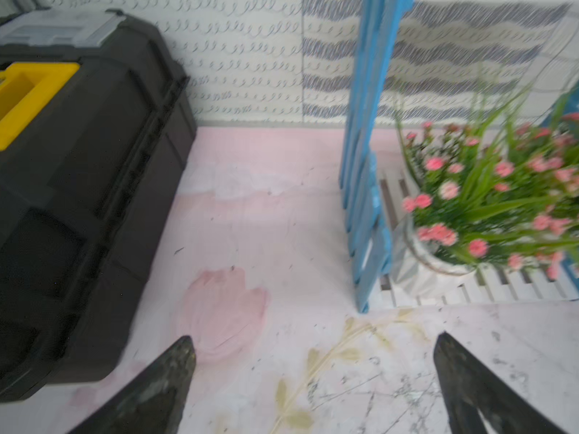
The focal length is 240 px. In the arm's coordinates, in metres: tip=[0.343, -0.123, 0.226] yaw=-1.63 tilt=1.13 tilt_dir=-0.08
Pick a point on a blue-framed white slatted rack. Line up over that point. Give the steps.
Blue-framed white slatted rack: pixel (497, 285)
Spot straight below the gripper: (308, 390)
Error right in the image: about 0.242 m
Error up in the image: about 0.103 m
Image right, in the arm's axes = (cos(yaw), sin(yaw)) = (cos(-1.63), sin(-1.63)) = (-0.059, -0.998)
Image up, in the arm's axes = (-sin(yaw), cos(yaw)) = (0.998, -0.059)
Move = error right * image right + error up * image up = 0.242 * (-0.059, -0.998) + 0.103 * (0.998, -0.059) = (0.089, -0.248) m
Target = tip + move = (0.343, -0.123) + (0.089, -0.248) = (0.432, -0.371) m
Length of the move = sqrt(0.089^2 + (-0.248)^2) = 0.263 m
Lined up to begin with (within 0.02 m)? 0.263 >= 0.02, so no
